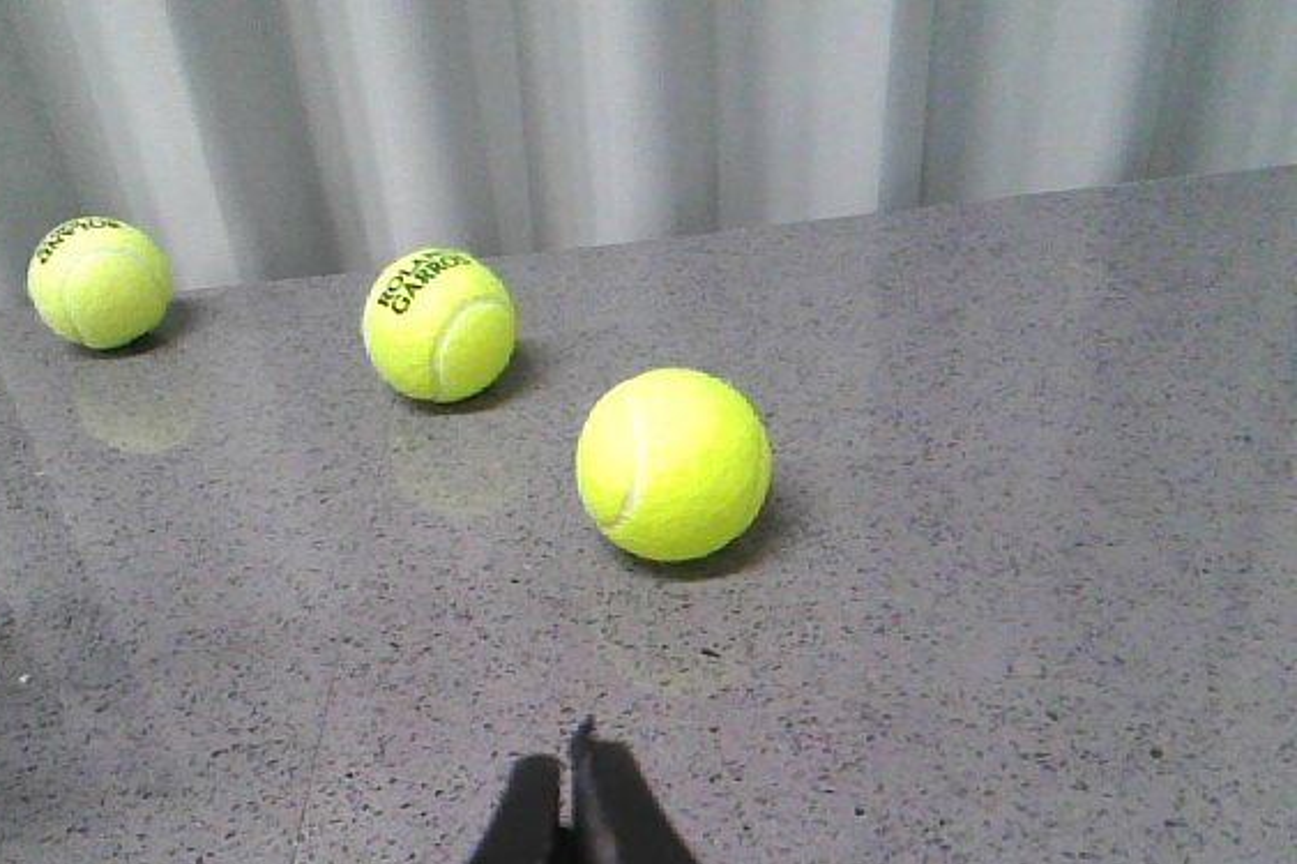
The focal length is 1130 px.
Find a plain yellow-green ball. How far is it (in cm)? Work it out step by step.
Position in the image: (676, 445)
Endpoints: (673, 367), (673, 561)
Apparent span = 561 - 367 = 194 px
True span ~ 6.6 cm
Depth = focal length * true span / apparent span = 1130 * 6.6 / 194 = 38.4 cm
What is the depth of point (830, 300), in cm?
56.0
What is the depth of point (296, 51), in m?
0.62
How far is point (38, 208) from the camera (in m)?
0.66
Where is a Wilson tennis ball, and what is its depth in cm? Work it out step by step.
Position in the image: (438, 326)
Endpoints: (383, 270), (492, 379)
Apparent span = sqrt((492 - 383)**2 + (379 - 270)**2) = 154 px
True span ~ 6.6 cm
Depth = focal length * true span / apparent span = 1130 * 6.6 / 154 = 48.4 cm
